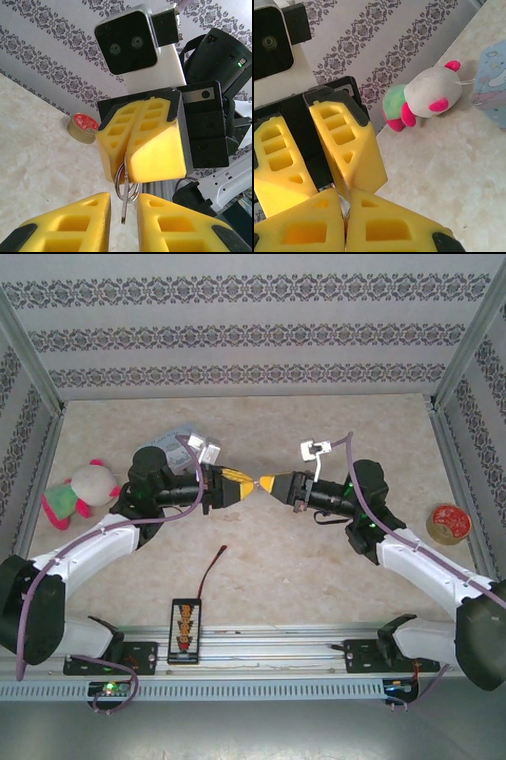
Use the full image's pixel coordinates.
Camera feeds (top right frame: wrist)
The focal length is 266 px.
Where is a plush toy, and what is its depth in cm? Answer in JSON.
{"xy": [428, 98], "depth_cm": 51.5}
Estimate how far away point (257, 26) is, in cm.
15.2
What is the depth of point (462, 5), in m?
0.78
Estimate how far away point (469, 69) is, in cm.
58.2
